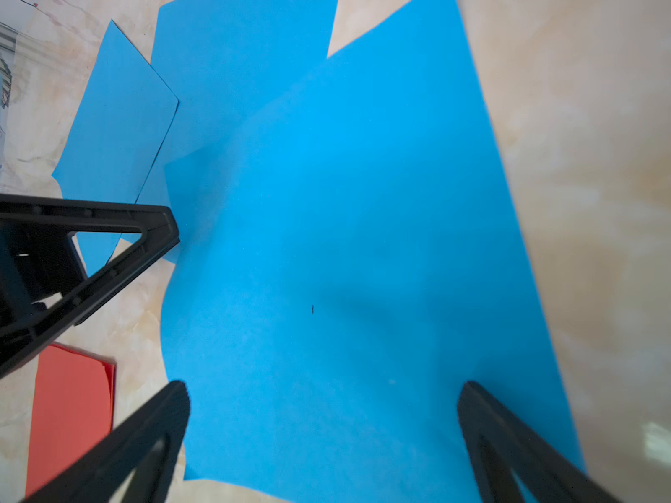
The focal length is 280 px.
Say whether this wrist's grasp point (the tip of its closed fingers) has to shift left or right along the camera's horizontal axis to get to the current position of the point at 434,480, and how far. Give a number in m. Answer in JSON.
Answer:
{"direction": "right", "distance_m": 0.038}

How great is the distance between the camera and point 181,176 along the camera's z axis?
19.3 centimetres

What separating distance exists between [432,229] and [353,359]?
0.06 m

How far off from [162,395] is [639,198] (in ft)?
0.48

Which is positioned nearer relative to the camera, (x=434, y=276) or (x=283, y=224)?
(x=434, y=276)

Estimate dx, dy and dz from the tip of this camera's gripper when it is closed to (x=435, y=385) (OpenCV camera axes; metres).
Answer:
(0.039, -0.004, 0.007)

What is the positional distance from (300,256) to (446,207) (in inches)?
2.70

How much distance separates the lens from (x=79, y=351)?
263 mm

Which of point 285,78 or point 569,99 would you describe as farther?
point 285,78

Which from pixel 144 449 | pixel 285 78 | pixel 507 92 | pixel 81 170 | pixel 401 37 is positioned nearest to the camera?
pixel 144 449

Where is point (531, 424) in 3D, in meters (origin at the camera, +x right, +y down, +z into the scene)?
(0.060, 0.049, 0.090)

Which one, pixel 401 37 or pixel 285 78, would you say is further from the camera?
pixel 285 78

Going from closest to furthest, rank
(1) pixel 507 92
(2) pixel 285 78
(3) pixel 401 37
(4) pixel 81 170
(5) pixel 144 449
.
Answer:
1. (5) pixel 144 449
2. (1) pixel 507 92
3. (3) pixel 401 37
4. (2) pixel 285 78
5. (4) pixel 81 170

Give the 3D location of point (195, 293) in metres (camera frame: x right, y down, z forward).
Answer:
(-0.089, 0.024, 0.176)

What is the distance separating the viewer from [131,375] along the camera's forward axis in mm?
210

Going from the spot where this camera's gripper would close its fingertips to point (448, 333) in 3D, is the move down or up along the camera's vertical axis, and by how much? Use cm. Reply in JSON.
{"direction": "up", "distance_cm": 2.1}

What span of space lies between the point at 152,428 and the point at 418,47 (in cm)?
15.4

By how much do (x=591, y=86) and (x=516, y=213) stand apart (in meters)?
0.04

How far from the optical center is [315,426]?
0.416 feet

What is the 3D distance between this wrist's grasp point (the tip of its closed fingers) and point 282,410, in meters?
0.05

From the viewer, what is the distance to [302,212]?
138 mm

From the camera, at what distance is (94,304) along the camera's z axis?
0.11m

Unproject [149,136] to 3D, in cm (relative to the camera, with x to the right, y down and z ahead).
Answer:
(-15.1, -8.7, 22.0)

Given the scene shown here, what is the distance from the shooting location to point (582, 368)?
0.278 ft

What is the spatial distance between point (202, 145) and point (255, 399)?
5.90 inches

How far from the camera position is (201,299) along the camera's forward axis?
0.566ft

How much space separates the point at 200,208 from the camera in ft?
0.59
